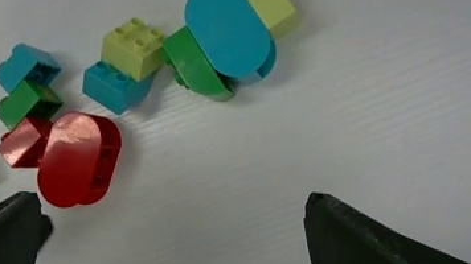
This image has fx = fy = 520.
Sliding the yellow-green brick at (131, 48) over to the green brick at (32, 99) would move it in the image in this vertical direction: down.
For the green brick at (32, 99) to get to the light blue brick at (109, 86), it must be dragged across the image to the right.
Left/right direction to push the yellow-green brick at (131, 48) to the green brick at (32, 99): left.
